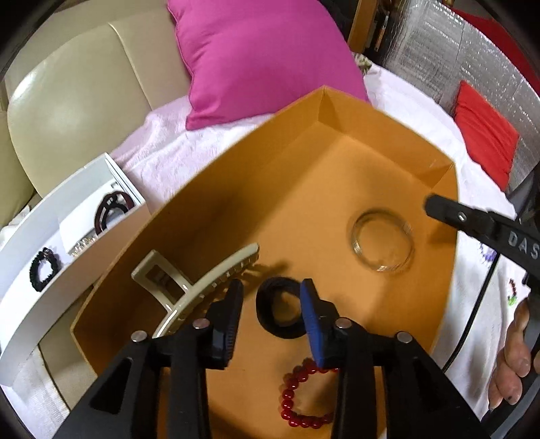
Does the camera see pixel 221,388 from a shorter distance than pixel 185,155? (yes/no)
yes

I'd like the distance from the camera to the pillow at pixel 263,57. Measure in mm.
201 millimetres

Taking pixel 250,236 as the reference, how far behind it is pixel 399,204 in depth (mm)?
29 millimetres

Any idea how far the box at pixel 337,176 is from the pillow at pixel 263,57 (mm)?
188 millimetres

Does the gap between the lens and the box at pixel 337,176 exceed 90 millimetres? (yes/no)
yes

